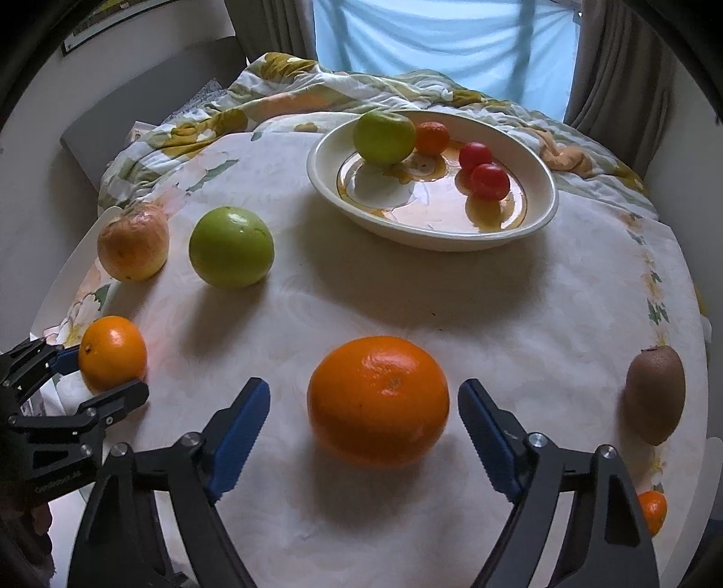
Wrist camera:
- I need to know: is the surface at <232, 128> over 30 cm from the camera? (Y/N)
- Y.
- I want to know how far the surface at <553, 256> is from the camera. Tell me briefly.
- The surface at <553, 256> has a depth from the camera of 16.9 cm.
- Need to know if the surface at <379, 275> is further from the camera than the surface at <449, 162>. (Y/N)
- N.
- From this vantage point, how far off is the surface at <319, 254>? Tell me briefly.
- The depth of the surface at <319, 254> is 18.3 cm.
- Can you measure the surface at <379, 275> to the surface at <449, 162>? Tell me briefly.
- Measured point to point, the surface at <379, 275> and the surface at <449, 162> are 14.5 cm apart.
